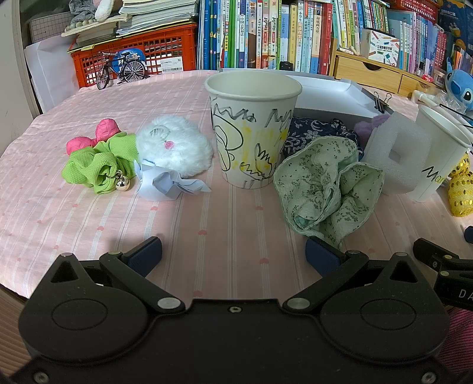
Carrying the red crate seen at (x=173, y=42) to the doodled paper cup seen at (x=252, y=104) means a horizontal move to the right in the frame.
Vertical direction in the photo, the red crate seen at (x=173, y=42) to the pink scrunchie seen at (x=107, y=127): down.
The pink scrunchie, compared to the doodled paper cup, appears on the left side in the image.
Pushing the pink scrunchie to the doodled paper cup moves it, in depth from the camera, closer
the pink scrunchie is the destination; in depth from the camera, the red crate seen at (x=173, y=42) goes closer
